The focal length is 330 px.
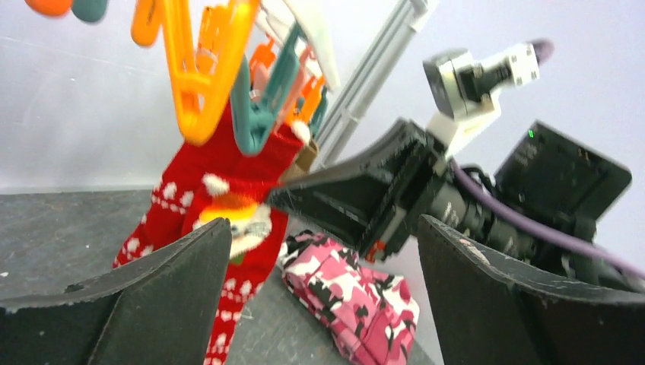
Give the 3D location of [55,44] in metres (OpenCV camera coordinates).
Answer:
(-0.372, -0.190, 0.445)

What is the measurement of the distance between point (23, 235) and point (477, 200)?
0.595 m

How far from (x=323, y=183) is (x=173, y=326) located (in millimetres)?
162

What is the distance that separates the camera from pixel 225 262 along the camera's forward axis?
0.462 feet

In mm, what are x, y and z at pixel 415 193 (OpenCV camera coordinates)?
(62, 7, 233)

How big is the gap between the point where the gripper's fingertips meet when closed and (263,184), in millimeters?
110

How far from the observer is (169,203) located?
10.39 inches

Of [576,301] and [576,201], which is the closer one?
[576,301]

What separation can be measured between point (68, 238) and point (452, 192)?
1.839 ft

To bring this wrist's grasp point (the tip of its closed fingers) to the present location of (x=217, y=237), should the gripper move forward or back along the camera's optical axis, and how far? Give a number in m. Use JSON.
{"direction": "back", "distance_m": 0.021}

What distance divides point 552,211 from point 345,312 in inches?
18.02

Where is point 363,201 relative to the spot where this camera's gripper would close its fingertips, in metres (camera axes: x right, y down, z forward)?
(0.028, -0.006, 0.095)

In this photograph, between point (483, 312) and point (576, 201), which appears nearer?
point (483, 312)

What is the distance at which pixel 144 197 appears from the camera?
2.113 ft

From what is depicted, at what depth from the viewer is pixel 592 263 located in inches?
9.22

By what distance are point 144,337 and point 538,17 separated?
2.620ft

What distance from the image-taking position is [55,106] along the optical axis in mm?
493

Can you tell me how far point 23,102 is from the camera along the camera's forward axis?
46.5 cm

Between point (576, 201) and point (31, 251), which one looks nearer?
point (576, 201)

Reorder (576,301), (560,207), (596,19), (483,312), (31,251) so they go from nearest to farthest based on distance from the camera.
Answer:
(576,301)
(483,312)
(560,207)
(31,251)
(596,19)

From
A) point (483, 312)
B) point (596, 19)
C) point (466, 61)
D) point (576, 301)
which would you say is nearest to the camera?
point (576, 301)

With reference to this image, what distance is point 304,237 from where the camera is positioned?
2.548ft

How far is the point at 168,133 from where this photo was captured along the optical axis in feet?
2.119

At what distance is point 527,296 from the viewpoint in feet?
0.222

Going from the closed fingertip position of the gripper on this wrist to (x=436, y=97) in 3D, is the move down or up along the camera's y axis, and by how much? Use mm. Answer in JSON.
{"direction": "up", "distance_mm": 82}

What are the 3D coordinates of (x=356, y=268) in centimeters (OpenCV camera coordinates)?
(6.9, 20.3, 79.2)

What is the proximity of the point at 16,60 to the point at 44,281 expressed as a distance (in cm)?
29.6
